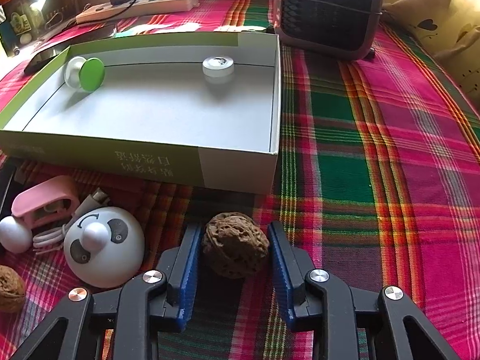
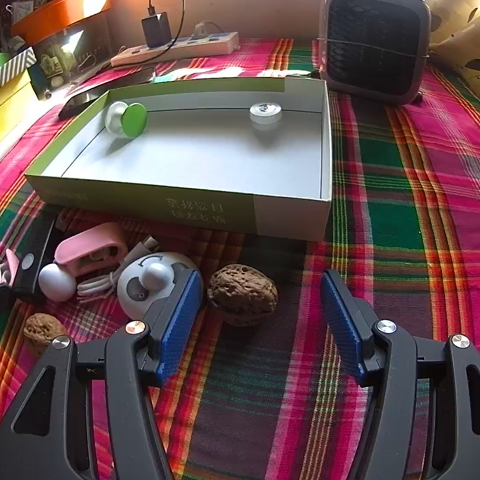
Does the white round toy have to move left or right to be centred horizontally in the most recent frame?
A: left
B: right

B

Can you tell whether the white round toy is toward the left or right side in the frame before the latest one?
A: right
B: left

B

